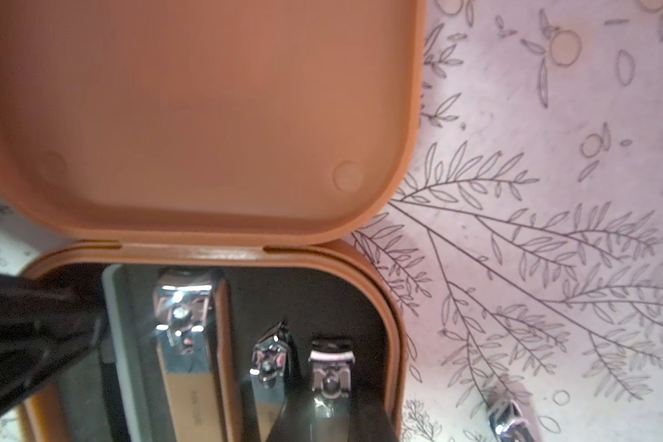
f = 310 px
Distance of the pointed clipper from the gripper fingertips? -> 2.3 cm.
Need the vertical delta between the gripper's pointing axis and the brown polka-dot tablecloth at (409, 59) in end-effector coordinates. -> Not in this picture.
side-to-side offset of the large clipper at (191, 383) from fingertips -> Left 4.0 cm.
To point the jaws dead-on at the small clipper at (330, 369), how much should they move horizontally and vertically in the tool frame? -> Left 0.0 cm, up 1.6 cm.
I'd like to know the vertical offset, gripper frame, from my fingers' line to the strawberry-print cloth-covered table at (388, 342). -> Not visible.
